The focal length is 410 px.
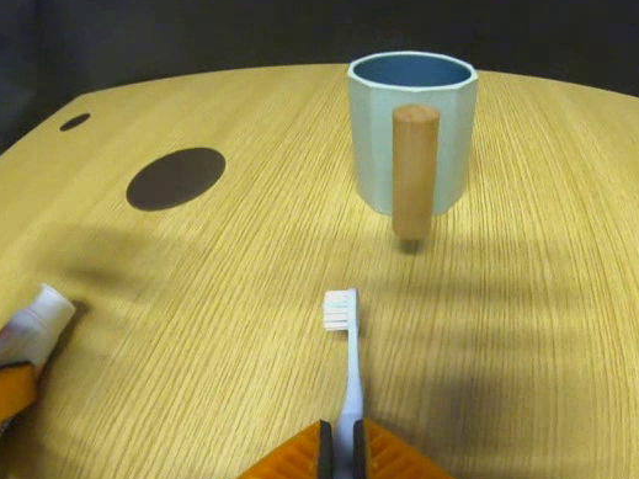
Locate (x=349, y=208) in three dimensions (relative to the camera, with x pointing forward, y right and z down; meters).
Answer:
(0.268, 0.020, -0.024)

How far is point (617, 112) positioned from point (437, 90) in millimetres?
341

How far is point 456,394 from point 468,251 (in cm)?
10.1

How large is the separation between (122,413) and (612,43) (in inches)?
24.45

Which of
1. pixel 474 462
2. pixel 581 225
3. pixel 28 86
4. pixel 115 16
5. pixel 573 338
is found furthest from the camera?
pixel 28 86

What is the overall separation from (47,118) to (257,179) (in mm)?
666

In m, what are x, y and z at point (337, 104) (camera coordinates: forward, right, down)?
(0.398, 0.018, -0.164)

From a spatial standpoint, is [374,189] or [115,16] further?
[115,16]

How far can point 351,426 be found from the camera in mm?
139

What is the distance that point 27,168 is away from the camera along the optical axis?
0.437m

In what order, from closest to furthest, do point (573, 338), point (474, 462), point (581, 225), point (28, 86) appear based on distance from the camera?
point (474, 462), point (573, 338), point (581, 225), point (28, 86)

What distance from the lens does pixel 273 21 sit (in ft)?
1.538

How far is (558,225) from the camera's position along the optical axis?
0.230 m

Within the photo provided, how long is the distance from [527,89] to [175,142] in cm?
40.9

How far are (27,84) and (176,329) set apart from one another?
0.766 m

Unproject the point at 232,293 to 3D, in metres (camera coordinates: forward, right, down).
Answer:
(0.225, -0.051, 0.036)

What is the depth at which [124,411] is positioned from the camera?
0.173 meters

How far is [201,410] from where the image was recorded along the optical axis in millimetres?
171

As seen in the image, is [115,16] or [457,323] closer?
[457,323]

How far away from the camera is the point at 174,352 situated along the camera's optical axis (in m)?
0.198

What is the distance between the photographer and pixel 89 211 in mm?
318

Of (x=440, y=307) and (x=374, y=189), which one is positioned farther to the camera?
(x=374, y=189)

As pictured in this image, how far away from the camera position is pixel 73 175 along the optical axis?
380mm
